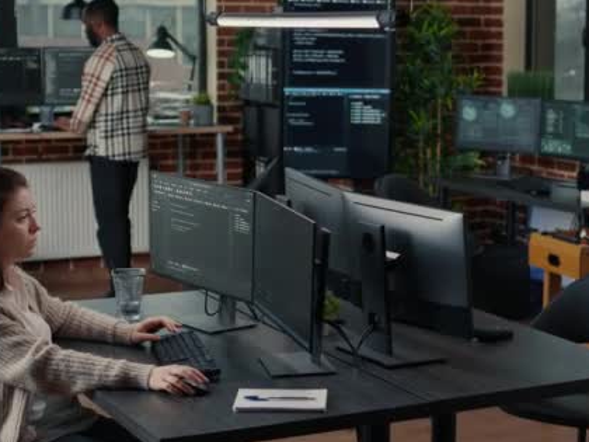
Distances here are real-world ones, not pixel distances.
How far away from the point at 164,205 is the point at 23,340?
923 mm

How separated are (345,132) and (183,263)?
3.85 metres

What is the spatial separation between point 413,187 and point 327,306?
8.59 feet

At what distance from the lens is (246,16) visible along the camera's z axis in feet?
17.8

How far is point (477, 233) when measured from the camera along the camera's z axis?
824 centimetres

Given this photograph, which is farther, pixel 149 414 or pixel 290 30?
pixel 290 30

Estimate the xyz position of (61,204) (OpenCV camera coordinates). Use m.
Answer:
(-1.37, -0.10, 7.98)

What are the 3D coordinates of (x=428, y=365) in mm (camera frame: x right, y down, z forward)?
(333, 360, 3357)

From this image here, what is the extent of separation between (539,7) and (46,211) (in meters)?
3.14

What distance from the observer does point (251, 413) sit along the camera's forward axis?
9.68ft

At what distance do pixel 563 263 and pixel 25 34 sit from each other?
384 cm

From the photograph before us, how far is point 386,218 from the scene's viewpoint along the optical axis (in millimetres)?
3574

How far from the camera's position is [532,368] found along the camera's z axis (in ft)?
10.9

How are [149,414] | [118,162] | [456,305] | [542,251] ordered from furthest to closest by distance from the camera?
[118,162] > [542,251] > [456,305] > [149,414]

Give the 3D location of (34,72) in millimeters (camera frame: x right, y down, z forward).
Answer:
(-1480, -846, 7742)

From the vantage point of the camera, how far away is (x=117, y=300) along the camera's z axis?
3964 mm

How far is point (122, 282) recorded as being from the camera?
389 cm

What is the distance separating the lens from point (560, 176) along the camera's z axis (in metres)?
7.56

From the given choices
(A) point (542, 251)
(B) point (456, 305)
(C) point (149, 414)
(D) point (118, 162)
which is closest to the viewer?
(C) point (149, 414)

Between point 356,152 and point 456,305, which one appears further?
point 356,152

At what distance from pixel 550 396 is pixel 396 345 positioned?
490mm

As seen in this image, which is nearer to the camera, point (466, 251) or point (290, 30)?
point (466, 251)

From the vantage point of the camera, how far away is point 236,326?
151 inches
